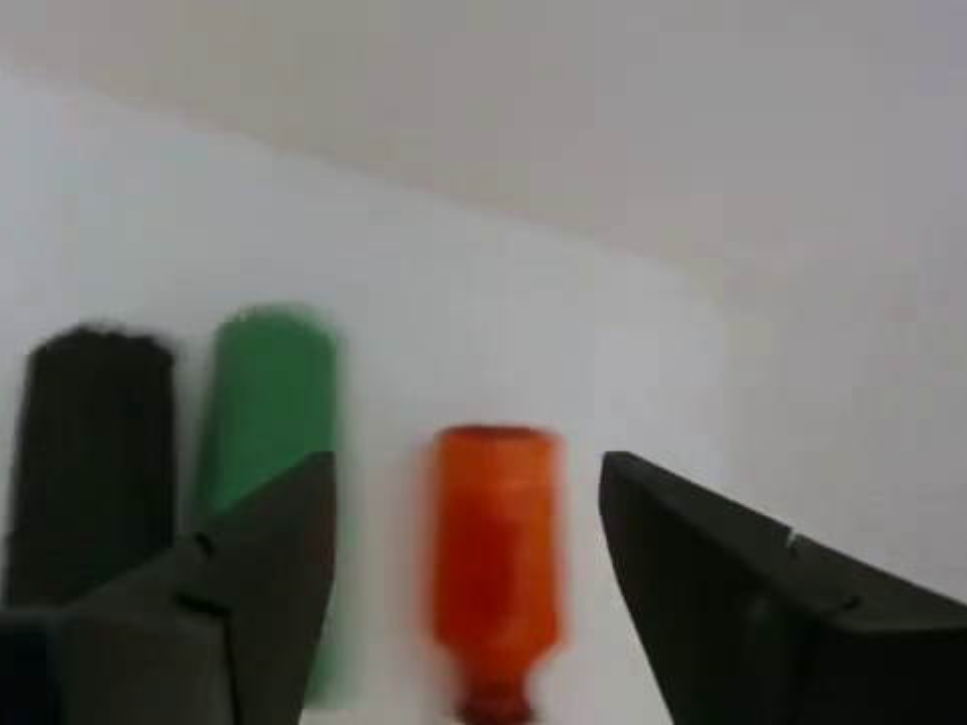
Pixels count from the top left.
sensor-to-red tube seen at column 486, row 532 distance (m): 0.20
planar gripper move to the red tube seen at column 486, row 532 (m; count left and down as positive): -0.01, 0.06
